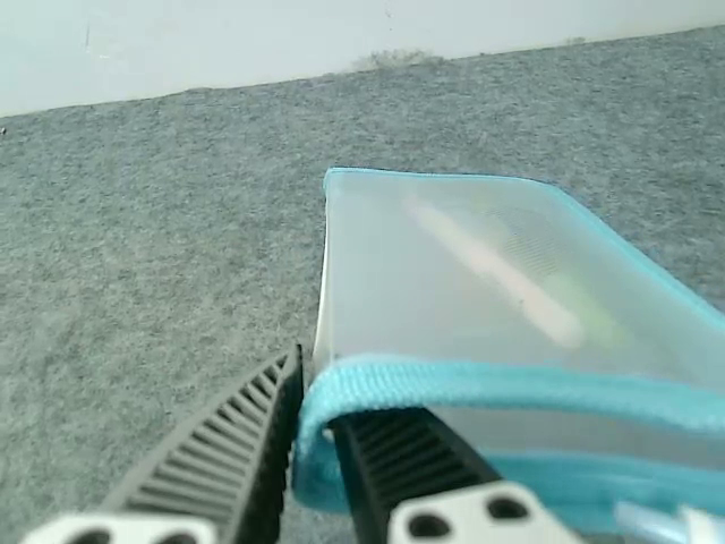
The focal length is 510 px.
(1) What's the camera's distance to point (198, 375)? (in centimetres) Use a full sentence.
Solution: Measured from the camera, point (198, 375) is 21.9 centimetres away.
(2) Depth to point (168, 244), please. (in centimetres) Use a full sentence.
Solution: Measured from the camera, point (168, 244) is 27.4 centimetres away.
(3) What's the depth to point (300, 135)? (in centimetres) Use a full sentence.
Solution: The distance from the camera to point (300, 135) is 33.2 centimetres.
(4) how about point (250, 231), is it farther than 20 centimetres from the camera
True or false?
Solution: true
